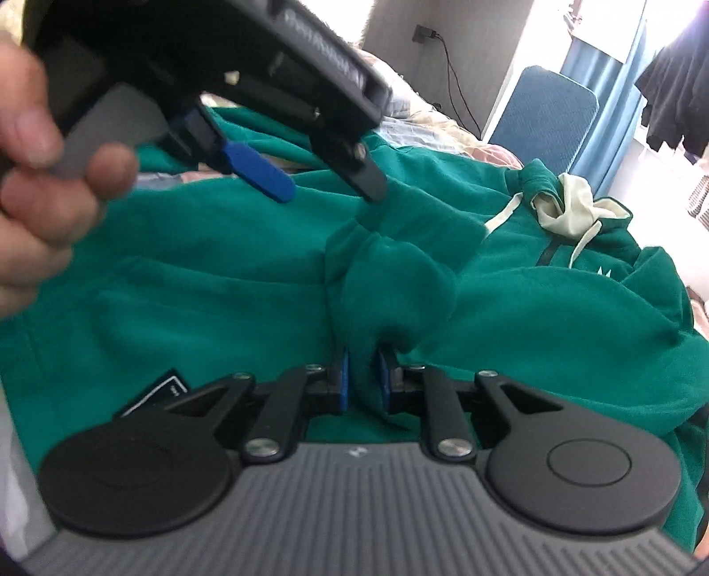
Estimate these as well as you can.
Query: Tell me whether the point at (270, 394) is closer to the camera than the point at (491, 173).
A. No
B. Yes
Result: B.
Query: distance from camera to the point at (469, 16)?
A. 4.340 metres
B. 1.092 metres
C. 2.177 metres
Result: B.
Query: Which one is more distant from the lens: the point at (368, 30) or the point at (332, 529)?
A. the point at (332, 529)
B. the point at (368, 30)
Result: B.
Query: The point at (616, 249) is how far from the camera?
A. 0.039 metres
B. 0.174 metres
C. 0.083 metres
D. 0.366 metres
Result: D.
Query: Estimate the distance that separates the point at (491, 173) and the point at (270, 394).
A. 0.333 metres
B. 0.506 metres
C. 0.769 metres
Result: B.
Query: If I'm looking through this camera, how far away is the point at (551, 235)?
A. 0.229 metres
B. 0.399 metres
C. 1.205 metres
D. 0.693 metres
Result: B.
